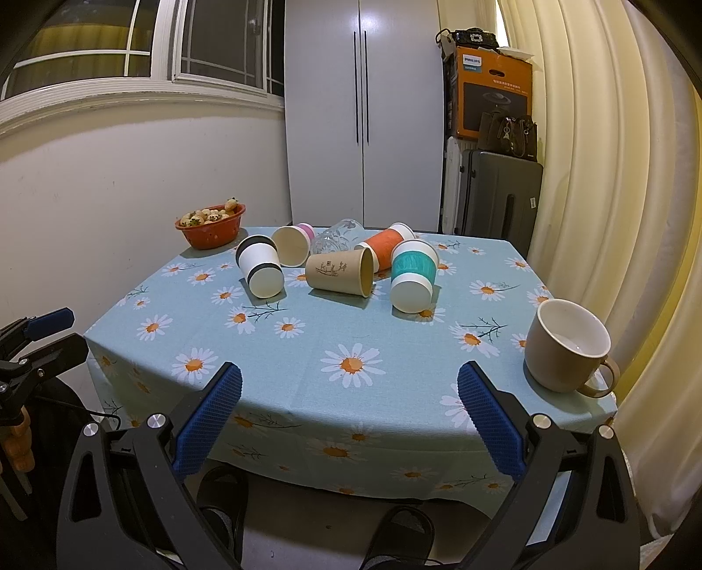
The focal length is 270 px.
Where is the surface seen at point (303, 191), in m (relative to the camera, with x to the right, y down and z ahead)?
(-0.296, -0.680, 1.726)

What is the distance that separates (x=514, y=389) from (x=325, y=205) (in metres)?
1.705

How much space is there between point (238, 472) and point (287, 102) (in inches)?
74.75

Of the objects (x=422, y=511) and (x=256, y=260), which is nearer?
(x=256, y=260)

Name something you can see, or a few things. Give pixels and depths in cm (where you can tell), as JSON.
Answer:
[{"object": "desk", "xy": [307, 351], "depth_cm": 29.9}, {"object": "mug", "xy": [566, 347]}]

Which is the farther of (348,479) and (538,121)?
(538,121)

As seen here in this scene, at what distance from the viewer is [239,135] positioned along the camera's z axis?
43.51 inches

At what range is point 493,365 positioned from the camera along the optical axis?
0.864 ft

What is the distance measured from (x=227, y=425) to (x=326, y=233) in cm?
33.1

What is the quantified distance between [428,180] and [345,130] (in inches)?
24.22

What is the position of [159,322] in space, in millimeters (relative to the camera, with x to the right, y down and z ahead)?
(-291, 49, 341)

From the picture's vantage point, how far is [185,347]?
0.300 metres

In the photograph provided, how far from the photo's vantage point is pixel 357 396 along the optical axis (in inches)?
9.62

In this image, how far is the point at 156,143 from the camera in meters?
0.630

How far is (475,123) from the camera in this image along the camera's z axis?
1.078m

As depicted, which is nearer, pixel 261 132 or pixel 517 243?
pixel 517 243

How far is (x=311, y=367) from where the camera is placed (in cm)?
27.8

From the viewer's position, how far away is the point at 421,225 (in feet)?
5.610
